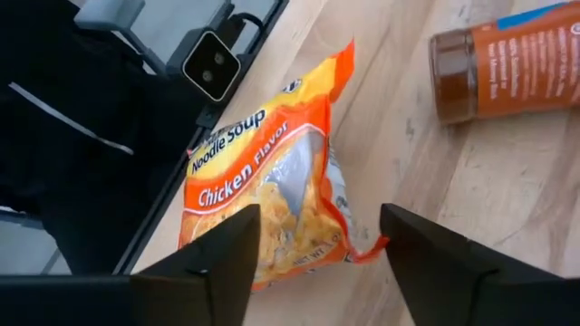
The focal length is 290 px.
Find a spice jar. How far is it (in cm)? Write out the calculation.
Position in the image: (506, 62)
Edge pixels: (502, 18), (515, 113)
Span in the image = √((515 − 502)² + (113 − 18)²) = 96 px
Physical span ≈ 4.1 cm
Distance from the camera = focal length × physical span ÷ span in the image = 290 × 4.1 ÷ 96 = 12.4 cm
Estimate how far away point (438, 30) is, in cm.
19.0
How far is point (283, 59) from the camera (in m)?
0.247
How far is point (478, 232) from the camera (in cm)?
13.1
